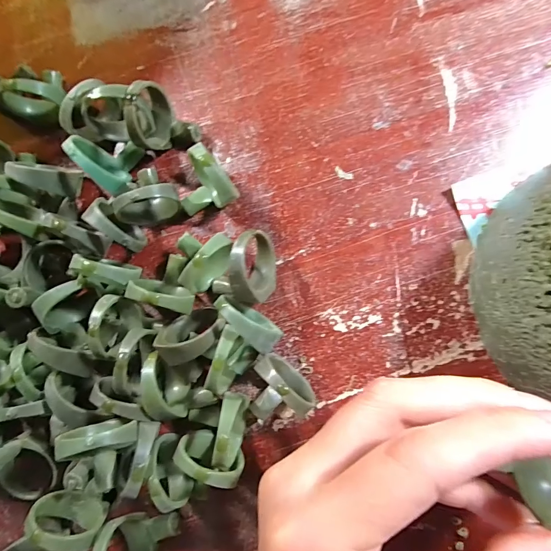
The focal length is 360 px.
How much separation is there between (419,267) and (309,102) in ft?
0.292

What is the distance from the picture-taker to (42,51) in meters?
0.178

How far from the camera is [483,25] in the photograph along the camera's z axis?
0.516 feet

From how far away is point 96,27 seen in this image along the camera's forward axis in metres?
0.177

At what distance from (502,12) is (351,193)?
10.3 cm

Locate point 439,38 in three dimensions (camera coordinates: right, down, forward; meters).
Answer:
(0.073, -0.105, 0.159)

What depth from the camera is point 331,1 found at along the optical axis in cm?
16.6

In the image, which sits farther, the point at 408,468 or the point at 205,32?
the point at 205,32

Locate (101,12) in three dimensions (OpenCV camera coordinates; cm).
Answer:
(-8.6, -13.1, 17.8)

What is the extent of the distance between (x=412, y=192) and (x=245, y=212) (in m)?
0.073

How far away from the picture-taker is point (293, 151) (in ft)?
0.531

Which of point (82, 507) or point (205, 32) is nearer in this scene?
point (82, 507)

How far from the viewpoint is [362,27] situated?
0.163 metres

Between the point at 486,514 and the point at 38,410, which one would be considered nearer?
the point at 486,514

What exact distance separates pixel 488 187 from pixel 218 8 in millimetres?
150

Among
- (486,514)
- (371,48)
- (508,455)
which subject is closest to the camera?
(508,455)

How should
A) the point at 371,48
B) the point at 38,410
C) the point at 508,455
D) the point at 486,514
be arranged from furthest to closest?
1. the point at 371,48
2. the point at 38,410
3. the point at 486,514
4. the point at 508,455

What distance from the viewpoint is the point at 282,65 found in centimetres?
16.6

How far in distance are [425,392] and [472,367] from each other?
2.00 inches

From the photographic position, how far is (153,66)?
0.173 meters

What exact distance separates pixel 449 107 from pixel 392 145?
0.030 meters

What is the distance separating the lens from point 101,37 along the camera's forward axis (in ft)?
0.578

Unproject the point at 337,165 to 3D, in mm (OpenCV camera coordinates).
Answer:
(27, -49, 159)
